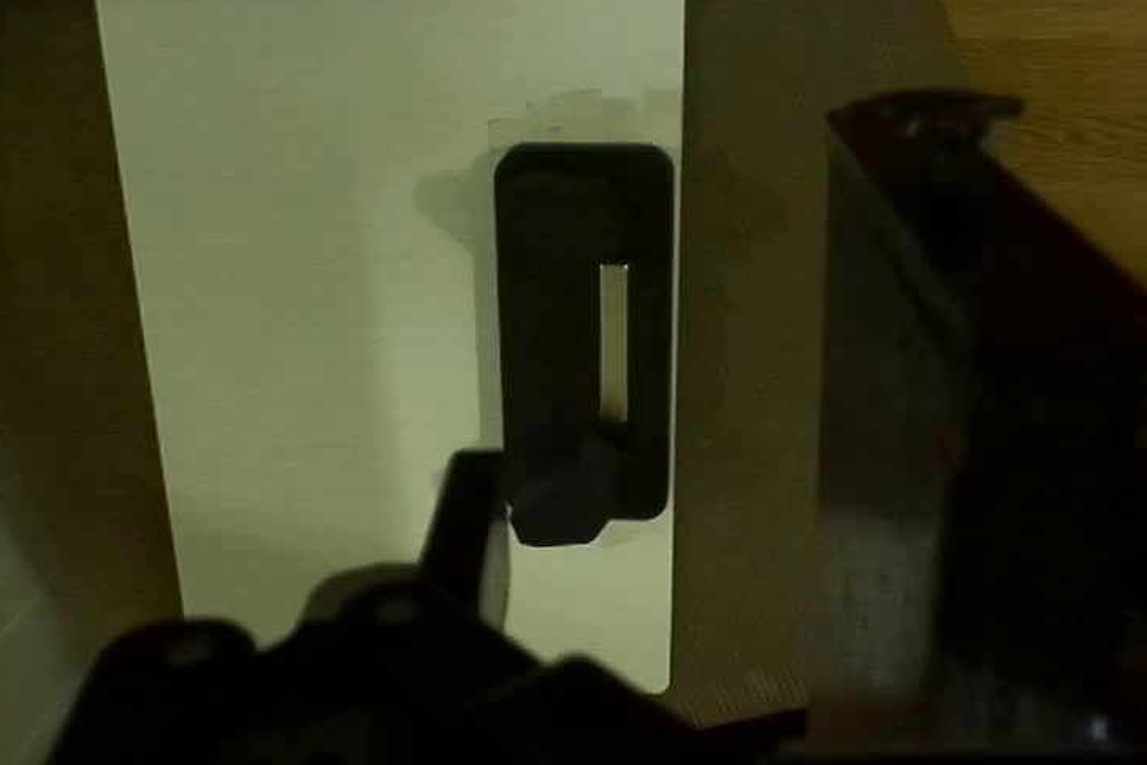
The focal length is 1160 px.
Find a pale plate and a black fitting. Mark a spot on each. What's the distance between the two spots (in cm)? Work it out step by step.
Pale plate: pixel (301, 162), depth ≈ 39.8 cm
Black fitting: pixel (553, 225), depth ≈ 38.1 cm
Offset across the image ≈ 9.0 cm
Depth offset = 39.8 - 38.1 = 1.7 cm
Straight-line distance = √(offset across the image² + depth offset²) = √(9.0² + 1.7²) = 9.2 cm
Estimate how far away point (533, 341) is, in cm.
40.0
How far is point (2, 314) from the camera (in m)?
0.447
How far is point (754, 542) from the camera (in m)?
0.445
